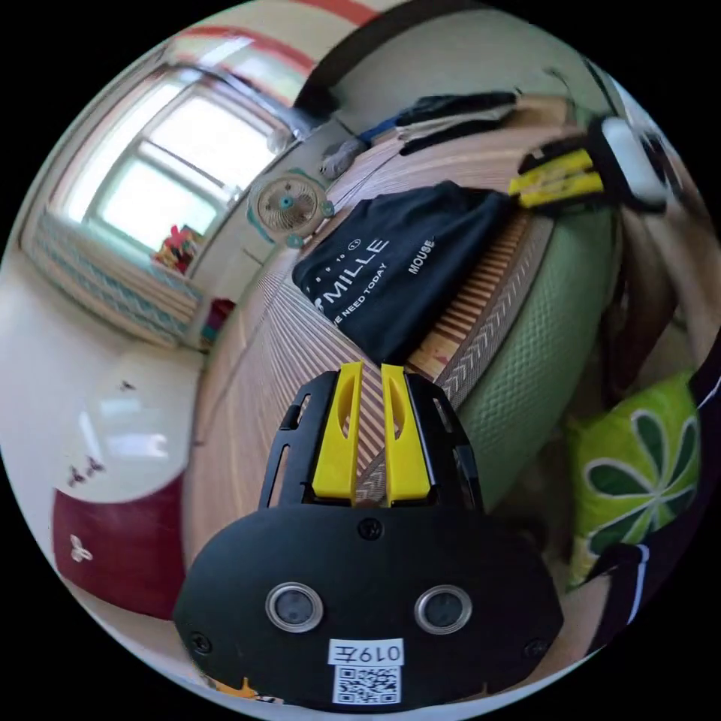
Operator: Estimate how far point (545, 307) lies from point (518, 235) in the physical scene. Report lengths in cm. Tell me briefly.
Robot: Between point (518, 235) and point (545, 307), the distance is 12.1 cm.
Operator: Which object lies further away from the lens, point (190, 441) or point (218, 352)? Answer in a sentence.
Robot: Depth comparison of point (190, 441) and point (218, 352): the farther is point (218, 352).
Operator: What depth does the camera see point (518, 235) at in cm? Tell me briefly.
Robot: The picture puts point (518, 235) at a depth of 22.5 cm.
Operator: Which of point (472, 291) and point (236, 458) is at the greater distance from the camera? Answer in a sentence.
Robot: Comparing point (236, 458) and point (472, 291), the more distant object is point (236, 458).
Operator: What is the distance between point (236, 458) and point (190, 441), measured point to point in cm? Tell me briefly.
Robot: The estimated distance from point (190, 441) to point (236, 458) is 90.8 cm.
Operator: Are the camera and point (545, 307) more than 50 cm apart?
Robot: nope
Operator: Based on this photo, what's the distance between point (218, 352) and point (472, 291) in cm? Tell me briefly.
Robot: As the crow flies, point (218, 352) to point (472, 291) is 182.9 cm.
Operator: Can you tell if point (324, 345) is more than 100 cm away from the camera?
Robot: nope
